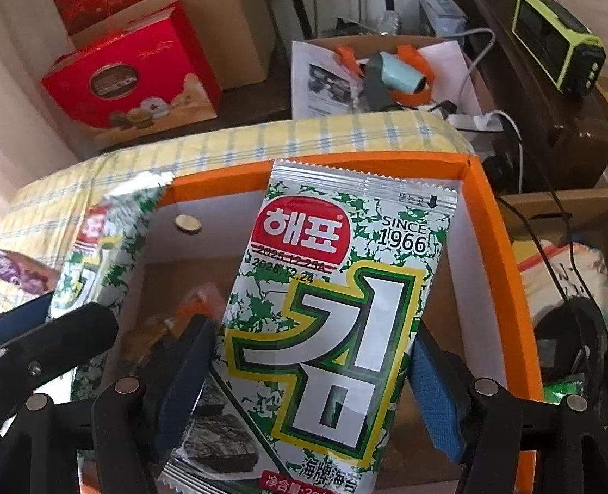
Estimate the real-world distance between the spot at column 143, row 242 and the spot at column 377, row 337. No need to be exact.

about 4 inches

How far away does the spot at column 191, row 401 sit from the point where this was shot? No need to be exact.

about 4 inches

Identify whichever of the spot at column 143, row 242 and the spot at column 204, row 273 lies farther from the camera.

the spot at column 204, row 273

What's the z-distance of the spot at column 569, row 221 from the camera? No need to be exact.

about 13 inches

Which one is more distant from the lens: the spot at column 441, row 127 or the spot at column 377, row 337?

the spot at column 441, row 127

